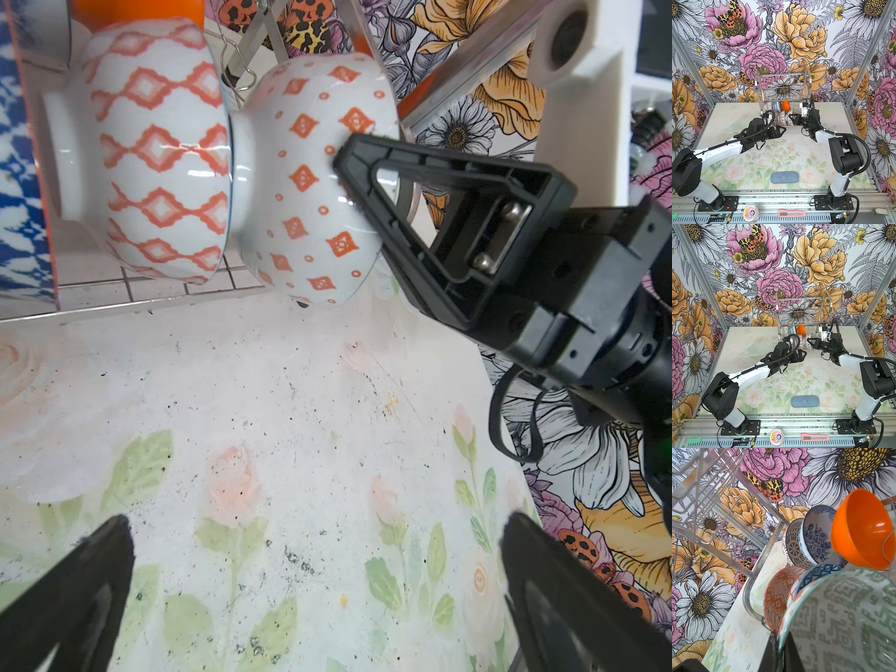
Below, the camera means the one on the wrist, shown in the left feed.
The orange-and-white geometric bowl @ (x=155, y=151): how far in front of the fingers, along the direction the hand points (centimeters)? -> About 9.3 centimeters.
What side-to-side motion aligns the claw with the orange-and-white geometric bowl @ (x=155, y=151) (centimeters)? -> Left 5.9 centimeters.
